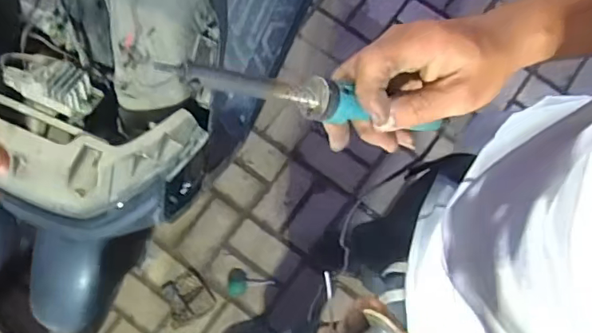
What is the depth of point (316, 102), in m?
0.309
